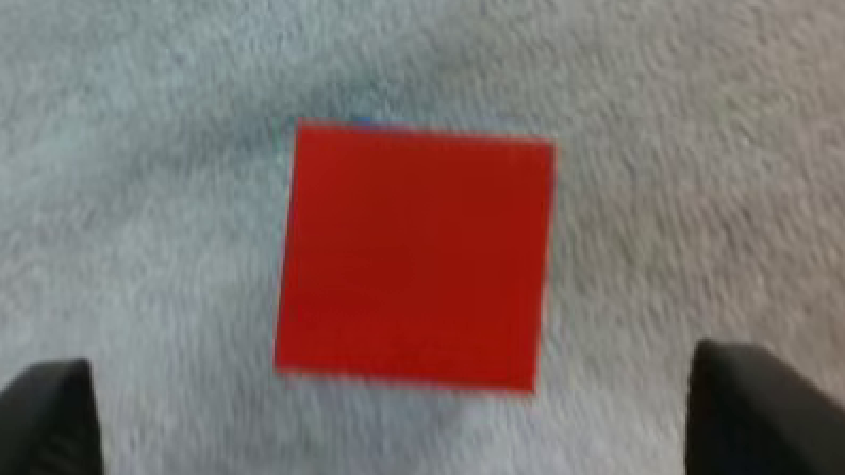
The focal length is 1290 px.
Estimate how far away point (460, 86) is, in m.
0.277
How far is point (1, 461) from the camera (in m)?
0.098
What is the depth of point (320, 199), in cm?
20.1
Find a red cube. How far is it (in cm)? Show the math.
Location: (418, 231)
Endpoints: (286, 244), (545, 267)
Size in the image = sqrt((545 - 286)^2 + (267 - 244)^2) = 260 px
True size: about 4.0 cm
Depth = focal length * true size / size in the image = 1290 * 4.0 / 260 = 19.8 cm
